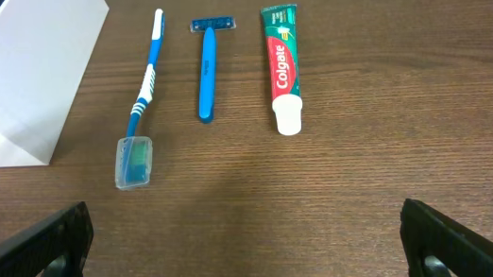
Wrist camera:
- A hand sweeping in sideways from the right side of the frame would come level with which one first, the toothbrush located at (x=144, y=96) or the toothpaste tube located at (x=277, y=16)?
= the toothpaste tube
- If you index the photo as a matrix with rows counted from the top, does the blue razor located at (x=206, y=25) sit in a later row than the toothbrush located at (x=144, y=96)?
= no
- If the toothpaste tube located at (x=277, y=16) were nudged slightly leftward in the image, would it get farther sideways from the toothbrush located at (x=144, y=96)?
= no
